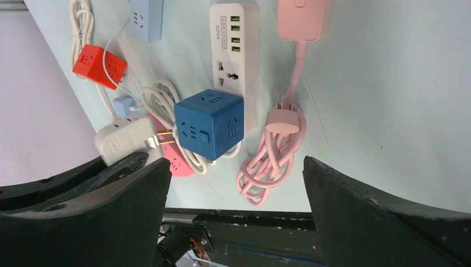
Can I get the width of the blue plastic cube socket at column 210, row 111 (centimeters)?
about 8.0 centimeters
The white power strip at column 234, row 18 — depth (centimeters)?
about 25.6 centimeters
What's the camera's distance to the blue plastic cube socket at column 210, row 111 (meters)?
about 0.251 meters
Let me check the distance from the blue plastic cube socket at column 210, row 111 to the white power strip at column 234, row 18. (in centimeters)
about 10.4 centimeters
